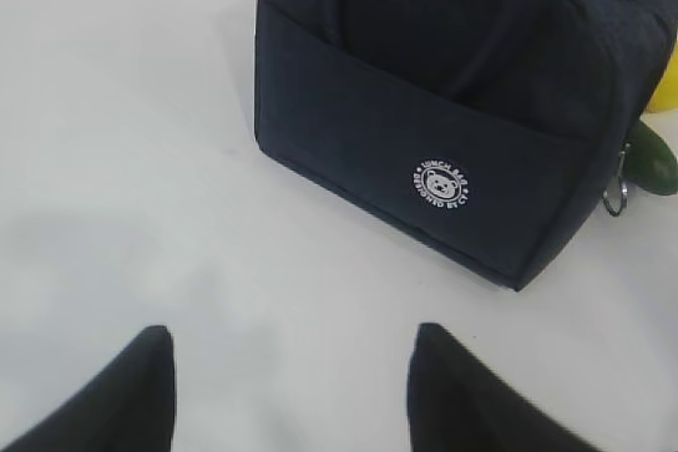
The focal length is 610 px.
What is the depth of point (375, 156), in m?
0.380
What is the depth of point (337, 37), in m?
0.333
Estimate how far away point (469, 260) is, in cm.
39.7
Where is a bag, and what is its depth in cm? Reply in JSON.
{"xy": [458, 77], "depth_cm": 30.2}
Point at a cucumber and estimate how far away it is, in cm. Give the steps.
Pixel: (651, 164)
Edges: (650, 130), (650, 192)
Size in the image = 192 − 130 = 62 px
True size ≈ 4.4 cm
Depth = focal length × true size ÷ size in the image = 610 × 4.4 ÷ 62 = 43.3 cm
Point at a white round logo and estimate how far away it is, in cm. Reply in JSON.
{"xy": [441, 183], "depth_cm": 36.0}
